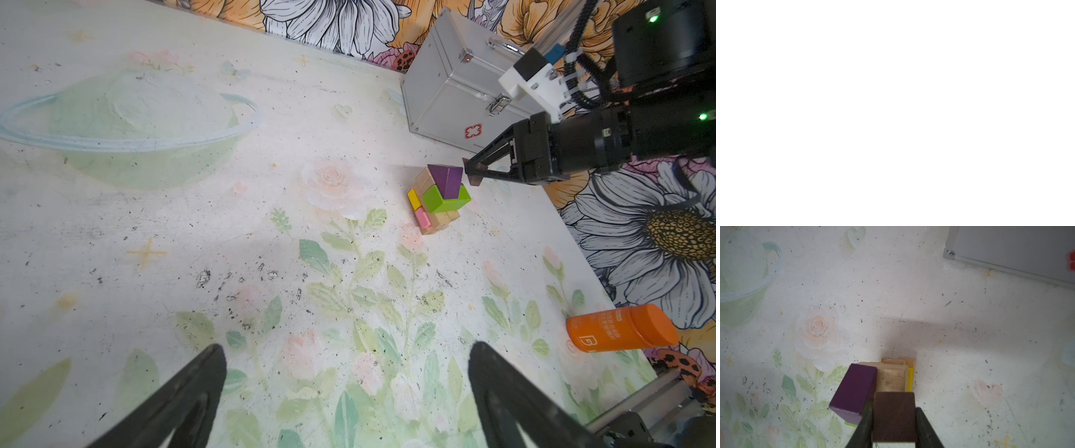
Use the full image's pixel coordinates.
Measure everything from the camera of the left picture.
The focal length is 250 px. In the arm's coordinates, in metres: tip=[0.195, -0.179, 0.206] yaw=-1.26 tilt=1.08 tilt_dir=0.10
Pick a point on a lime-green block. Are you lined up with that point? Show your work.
Lime-green block: at (441, 200)
Spot straight below the gripper: (273, 381)
Offset right in the picture ≈ 0.187 m
Offset up in the picture ≈ 0.198 m
Picture right, in the arm's axes = (cos(yaw), sin(yaw)) = (cos(-1.26), sin(-1.26)) = (0.306, -0.952)
Picture up, in the arm's axes = (-sin(yaw), cos(yaw)) = (0.952, 0.306)
Move = offset right * picture right + offset up * picture up = 0.187 * (0.306, -0.952) + 0.198 * (0.952, 0.306) = (0.246, -0.117) m
Goal = tip + move = (0.195, -0.179) + (0.246, -0.117) = (0.441, -0.296) m
Distance to move = sqrt(0.246^2 + (-0.117)^2) = 0.272 m
Lined up (within 0.02 m)? 0.272 >= 0.02, so no
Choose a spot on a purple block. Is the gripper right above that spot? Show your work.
Purple block: at (448, 178)
Spot straight below the gripper: (273, 381)
Offset right in the picture ≈ 0.185 m
Offset up in the picture ≈ 0.218 m
Picture right, in the arm's axes = (cos(yaw), sin(yaw)) = (cos(-1.26), sin(-1.26)) = (0.306, -0.952)
Picture up, in the arm's axes = (-sin(yaw), cos(yaw)) = (0.952, 0.306)
Move = offset right * picture right + offset up * picture up = 0.185 * (0.306, -0.952) + 0.218 * (0.952, 0.306) = (0.264, -0.109) m
Goal = tip + move = (0.195, -0.179) + (0.264, -0.109) = (0.459, -0.288) m
Distance to move = sqrt(0.264^2 + (-0.109)^2) = 0.286 m
Lined up (within 0.02 m)? 0.286 >= 0.02, so no
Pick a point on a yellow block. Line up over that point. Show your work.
Yellow block: at (414, 198)
Spot straight below the gripper: (273, 381)
Offset right in the picture ≈ 0.181 m
Offset up in the picture ≈ 0.234 m
Picture right, in the arm's axes = (cos(yaw), sin(yaw)) = (cos(-1.26), sin(-1.26)) = (0.306, -0.952)
Picture up, in the arm's axes = (-sin(yaw), cos(yaw)) = (0.952, 0.306)
Move = offset right * picture right + offset up * picture up = 0.181 * (0.306, -0.952) + 0.234 * (0.952, 0.306) = (0.278, -0.101) m
Goal = tip + move = (0.195, -0.179) + (0.278, -0.101) = (0.473, -0.280) m
Distance to move = sqrt(0.278^2 + (-0.101)^2) = 0.296 m
Lined up before the move (within 0.02 m)? 0.296 >= 0.02, so no
